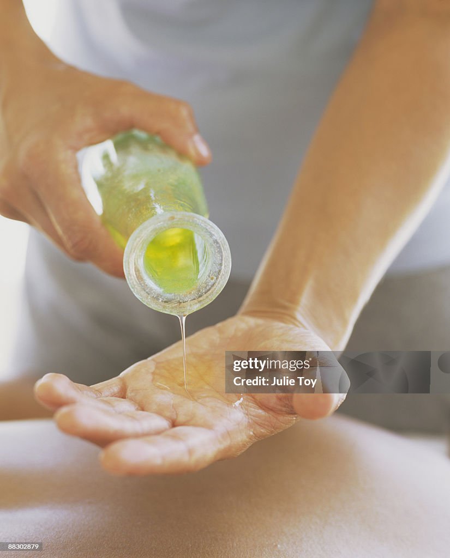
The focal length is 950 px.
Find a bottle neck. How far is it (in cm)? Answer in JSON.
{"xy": [177, 262], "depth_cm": 41.3}
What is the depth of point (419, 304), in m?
0.566
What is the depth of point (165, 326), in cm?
58.6
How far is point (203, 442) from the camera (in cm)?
34.5
